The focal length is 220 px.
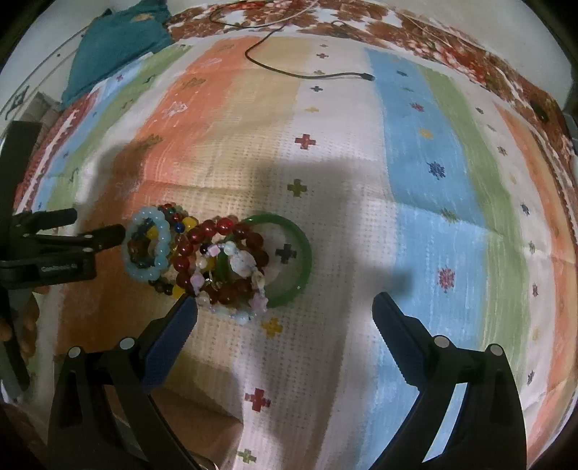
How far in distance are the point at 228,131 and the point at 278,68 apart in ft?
0.515

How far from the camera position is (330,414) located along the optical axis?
0.119 metres

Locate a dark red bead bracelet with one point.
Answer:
[213,253]

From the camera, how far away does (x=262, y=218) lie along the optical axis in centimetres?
17.8

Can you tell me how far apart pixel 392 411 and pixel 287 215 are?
18.2 centimetres

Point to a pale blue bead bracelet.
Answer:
(146, 248)

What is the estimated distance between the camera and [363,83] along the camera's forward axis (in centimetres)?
25.1

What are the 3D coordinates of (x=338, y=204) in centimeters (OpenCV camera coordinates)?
(4.1, -2.6, 17.6)

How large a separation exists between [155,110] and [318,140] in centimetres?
24.5

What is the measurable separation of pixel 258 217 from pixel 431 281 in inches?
6.00

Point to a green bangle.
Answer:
(300,257)

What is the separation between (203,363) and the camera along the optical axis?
13.9 centimetres

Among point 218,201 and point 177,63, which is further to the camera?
point 177,63

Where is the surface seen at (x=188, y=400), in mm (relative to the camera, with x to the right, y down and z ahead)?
(-79, 128, 127)

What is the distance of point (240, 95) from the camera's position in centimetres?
24.3

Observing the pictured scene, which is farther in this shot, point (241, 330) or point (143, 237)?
point (143, 237)

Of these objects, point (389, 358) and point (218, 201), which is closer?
point (389, 358)

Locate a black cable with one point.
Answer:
[307,77]

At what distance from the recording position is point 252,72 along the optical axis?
265 mm

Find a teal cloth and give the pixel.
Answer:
[116, 43]

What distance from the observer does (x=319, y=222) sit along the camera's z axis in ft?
0.569

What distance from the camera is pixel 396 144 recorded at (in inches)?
8.03
